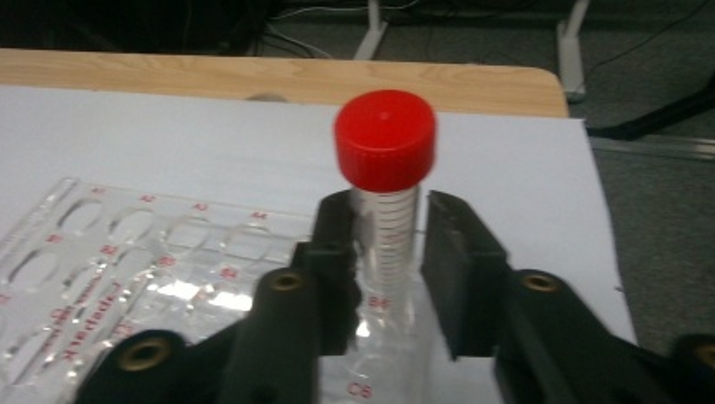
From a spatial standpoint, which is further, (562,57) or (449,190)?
(562,57)

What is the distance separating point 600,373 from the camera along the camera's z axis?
0.161 ft

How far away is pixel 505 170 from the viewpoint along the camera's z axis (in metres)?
0.230

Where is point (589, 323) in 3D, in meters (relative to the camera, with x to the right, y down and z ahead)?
(0.037, 0.019, 0.059)

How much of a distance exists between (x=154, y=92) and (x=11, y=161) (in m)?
0.129

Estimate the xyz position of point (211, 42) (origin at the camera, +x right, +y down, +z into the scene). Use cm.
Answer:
(-56.9, -62.4, 145.3)

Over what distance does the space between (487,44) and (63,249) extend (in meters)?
1.589

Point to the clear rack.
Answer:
(118, 273)

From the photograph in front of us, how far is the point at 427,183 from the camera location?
230 mm

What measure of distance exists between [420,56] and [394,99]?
151.1 cm

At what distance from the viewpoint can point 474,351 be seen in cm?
8.0

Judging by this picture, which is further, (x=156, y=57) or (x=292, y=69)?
(x=156, y=57)

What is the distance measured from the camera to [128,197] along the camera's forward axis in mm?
145

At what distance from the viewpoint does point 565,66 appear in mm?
1266

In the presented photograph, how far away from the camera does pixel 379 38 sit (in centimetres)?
151.7

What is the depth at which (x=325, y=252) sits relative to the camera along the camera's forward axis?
70 mm

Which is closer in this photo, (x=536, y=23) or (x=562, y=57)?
(x=562, y=57)

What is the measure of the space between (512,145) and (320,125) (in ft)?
0.434
